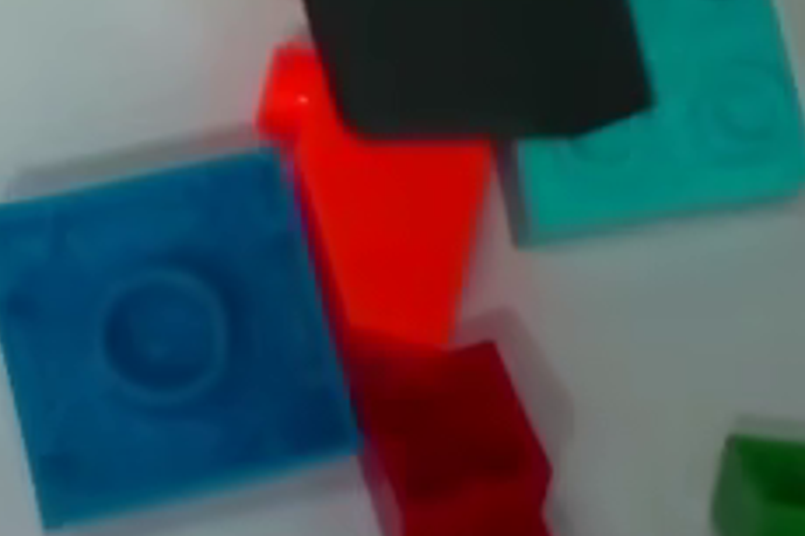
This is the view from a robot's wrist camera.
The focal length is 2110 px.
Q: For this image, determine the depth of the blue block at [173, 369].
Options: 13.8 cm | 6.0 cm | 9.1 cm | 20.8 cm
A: 20.8 cm
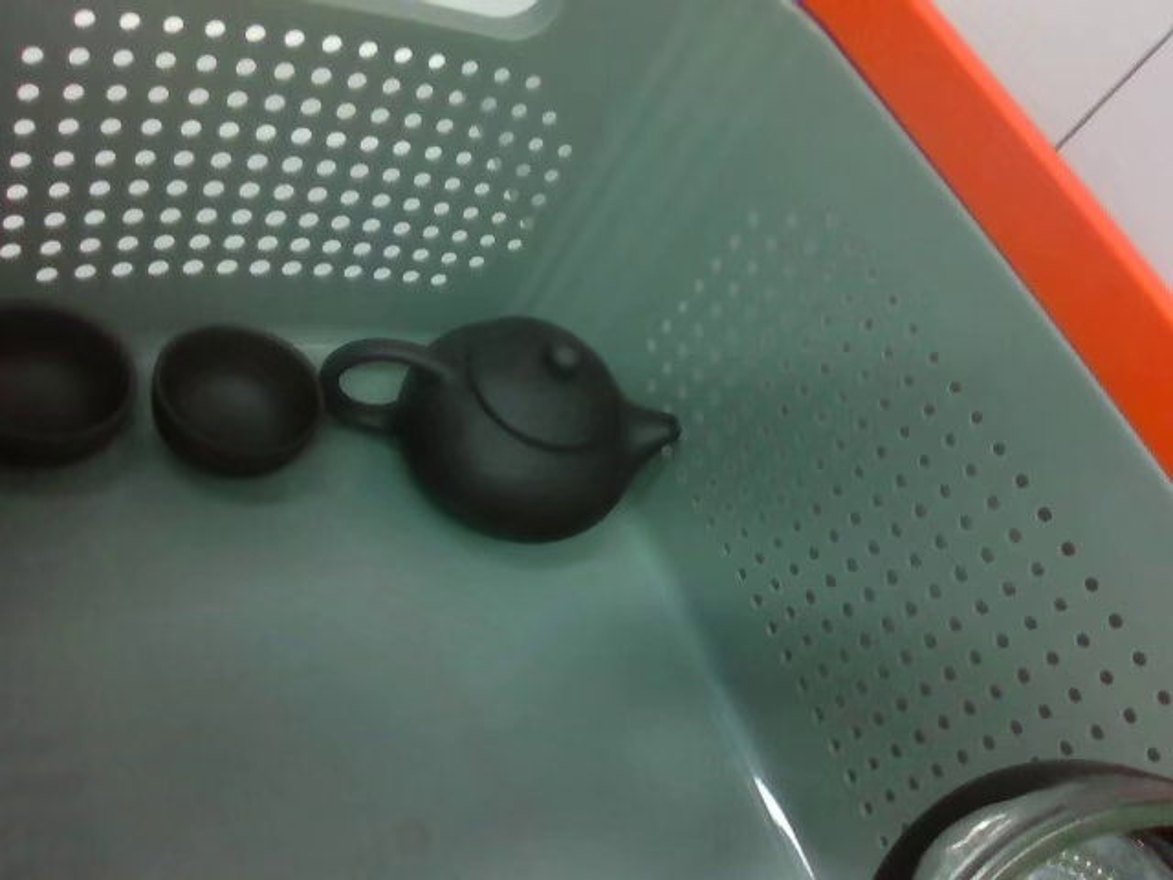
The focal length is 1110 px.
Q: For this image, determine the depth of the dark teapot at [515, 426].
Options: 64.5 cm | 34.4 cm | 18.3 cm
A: 34.4 cm
